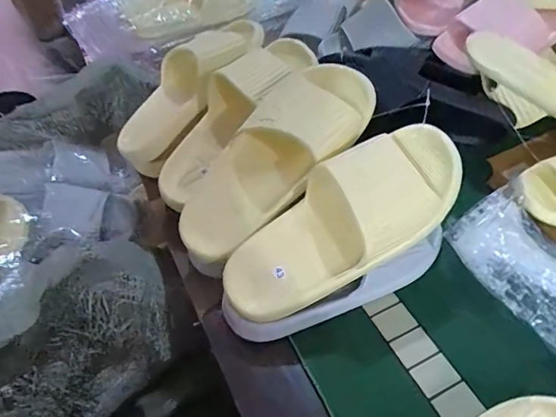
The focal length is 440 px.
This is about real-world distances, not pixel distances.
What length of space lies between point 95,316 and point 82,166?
27.0 cm

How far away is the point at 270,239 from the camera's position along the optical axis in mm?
447

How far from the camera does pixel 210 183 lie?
518mm

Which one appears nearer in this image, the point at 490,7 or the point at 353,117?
the point at 353,117

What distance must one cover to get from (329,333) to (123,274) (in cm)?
27.1

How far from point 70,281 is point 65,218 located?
17.2cm

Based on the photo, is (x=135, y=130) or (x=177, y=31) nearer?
(x=135, y=130)

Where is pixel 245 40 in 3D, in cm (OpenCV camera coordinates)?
(-4.5, -23.1, 61.3)

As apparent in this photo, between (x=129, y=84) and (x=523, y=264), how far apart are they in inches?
25.55

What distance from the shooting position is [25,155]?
0.722m

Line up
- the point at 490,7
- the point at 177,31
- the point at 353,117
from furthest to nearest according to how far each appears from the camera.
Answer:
the point at 177,31, the point at 490,7, the point at 353,117

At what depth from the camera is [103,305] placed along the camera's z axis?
54.9cm

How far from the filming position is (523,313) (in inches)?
16.73

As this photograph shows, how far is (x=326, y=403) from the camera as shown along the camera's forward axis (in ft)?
1.331

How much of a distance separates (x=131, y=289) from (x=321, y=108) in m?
0.320

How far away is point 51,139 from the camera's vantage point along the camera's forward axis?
0.757m

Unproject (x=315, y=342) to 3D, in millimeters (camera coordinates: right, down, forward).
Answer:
(37, 132, 439)

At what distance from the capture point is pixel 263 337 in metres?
0.441

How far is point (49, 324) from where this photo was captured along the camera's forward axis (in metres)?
0.535

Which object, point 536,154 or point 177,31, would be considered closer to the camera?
point 536,154

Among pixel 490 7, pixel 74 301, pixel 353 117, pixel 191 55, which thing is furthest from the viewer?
pixel 490 7

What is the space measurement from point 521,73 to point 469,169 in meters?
0.146

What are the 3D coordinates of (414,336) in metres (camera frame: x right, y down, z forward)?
(0.136, 0.127, 0.442)
